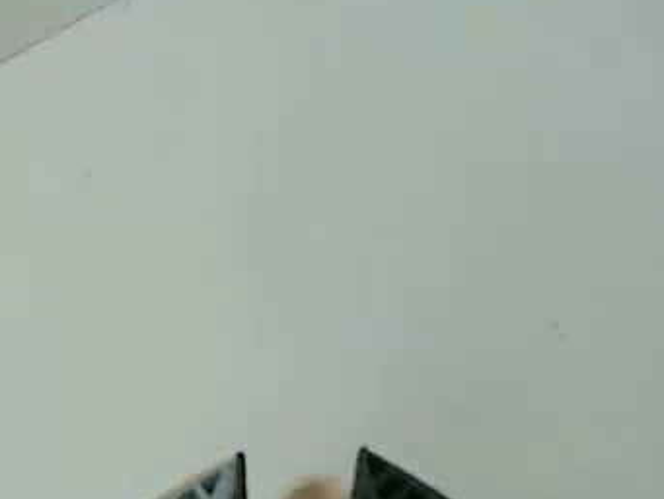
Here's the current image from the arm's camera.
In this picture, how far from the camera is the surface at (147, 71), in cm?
Estimated at 29.8 cm.
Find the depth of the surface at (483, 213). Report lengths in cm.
It's about 35.3 cm away.
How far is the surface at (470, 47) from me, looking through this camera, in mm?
Around 340 mm.
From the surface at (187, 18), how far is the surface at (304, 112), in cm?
About 5.0 cm apart.
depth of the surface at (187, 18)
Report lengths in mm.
Approximately 299 mm.
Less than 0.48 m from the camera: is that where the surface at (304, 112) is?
yes
